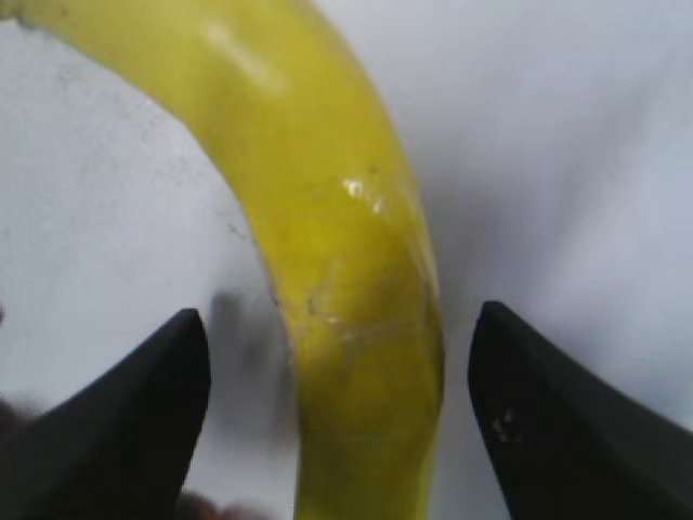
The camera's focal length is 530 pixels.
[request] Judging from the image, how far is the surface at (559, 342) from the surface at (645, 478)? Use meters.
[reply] 0.079 m
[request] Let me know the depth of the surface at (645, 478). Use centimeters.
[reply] 6.1 cm
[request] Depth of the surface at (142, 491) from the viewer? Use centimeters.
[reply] 8.4 cm
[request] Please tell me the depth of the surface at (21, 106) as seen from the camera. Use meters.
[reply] 0.116 m
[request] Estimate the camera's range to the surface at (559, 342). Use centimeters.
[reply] 13.8 cm
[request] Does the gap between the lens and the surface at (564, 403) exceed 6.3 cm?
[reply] Yes
